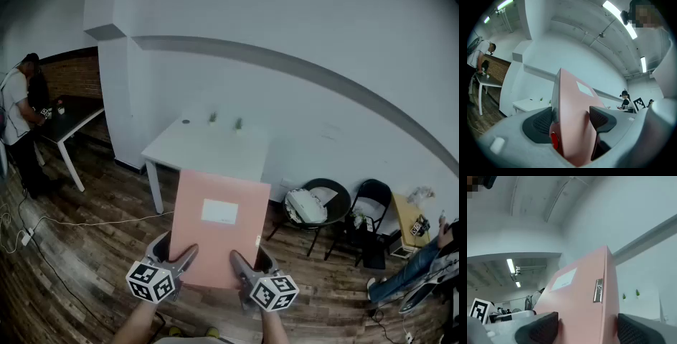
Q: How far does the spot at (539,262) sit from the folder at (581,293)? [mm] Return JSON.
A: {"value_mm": 4212}
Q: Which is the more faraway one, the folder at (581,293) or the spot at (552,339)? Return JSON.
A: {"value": "folder at (581,293)"}
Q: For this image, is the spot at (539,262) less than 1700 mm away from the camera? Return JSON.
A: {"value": false}
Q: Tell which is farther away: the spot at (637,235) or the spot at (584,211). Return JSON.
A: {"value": "spot at (584,211)"}
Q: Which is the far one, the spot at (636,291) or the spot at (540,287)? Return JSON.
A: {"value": "spot at (540,287)"}
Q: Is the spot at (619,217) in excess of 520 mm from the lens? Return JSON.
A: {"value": true}
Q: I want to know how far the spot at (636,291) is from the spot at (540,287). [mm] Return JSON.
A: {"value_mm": 5740}
